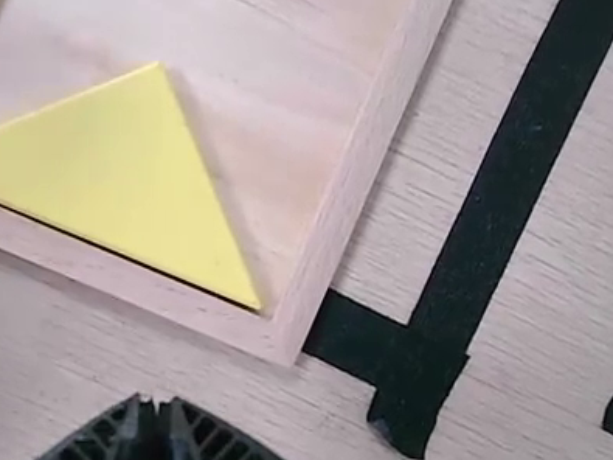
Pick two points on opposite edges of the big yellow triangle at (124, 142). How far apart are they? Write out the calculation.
Actual span ≈ 4.9 cm
Endpoints: (84, 240), (158, 62)
Span in pixels = √((158 - 84)² + (240 - 62)²) = 193 px
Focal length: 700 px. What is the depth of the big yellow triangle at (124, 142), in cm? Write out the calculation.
Depth = focal length × actual span / span in pixels = 700 × 4.9 / 193 = 17.8 cm
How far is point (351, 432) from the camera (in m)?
0.196
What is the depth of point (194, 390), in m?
0.193
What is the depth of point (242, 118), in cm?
18.9
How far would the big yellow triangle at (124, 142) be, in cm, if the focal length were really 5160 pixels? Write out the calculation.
Depth = focal length × actual span / span in pixels = 5160 × 4.9 / 193 = 131.0 cm
